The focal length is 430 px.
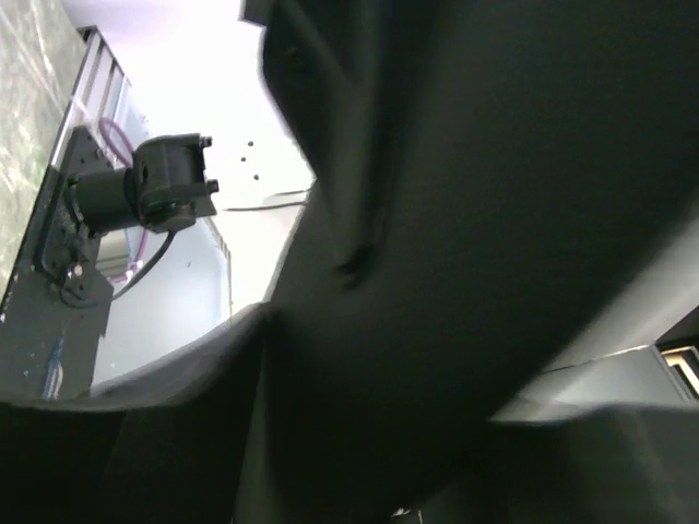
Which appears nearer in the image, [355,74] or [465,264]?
[465,264]

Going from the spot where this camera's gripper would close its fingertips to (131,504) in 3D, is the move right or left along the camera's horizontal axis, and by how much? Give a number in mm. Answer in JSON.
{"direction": "left", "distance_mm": 27}

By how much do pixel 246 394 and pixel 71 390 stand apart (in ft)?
1.144

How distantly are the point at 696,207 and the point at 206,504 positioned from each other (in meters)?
0.098

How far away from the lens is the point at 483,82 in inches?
2.31

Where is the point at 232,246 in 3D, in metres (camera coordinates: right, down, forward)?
(-0.287, -0.046, 1.060)

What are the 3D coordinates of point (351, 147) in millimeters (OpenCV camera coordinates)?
(1, -25, 90)

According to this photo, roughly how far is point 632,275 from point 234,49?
70.1cm

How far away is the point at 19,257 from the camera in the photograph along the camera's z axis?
0.358 metres

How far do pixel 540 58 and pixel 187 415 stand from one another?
79 mm

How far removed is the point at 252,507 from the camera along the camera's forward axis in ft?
0.362

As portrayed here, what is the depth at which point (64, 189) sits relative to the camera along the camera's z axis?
0.422 meters

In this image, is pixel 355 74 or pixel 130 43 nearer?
pixel 355 74

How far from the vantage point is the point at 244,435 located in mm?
117

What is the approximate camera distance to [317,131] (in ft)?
0.357

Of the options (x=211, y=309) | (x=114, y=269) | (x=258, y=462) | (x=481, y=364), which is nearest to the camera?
(x=481, y=364)

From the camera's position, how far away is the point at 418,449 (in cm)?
7.2

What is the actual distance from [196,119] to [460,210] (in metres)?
0.752

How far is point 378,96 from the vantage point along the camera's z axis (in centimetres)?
7.9

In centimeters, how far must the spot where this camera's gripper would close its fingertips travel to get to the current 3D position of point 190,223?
33.0

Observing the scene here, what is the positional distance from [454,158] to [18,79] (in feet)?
1.632

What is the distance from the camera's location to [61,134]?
0.450 meters

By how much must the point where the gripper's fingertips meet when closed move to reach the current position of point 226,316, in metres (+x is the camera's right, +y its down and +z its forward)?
(-0.259, 0.094, 0.784)

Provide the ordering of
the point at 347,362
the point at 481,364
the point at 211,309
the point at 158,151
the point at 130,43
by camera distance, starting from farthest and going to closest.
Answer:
the point at 211,309
the point at 130,43
the point at 158,151
the point at 347,362
the point at 481,364

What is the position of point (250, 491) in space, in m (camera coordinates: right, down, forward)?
(-0.026, 0.060, 0.112)

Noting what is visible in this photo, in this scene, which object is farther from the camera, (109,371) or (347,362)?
(109,371)

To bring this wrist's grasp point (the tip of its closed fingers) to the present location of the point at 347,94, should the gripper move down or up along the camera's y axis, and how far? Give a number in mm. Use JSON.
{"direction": "up", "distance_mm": 55}
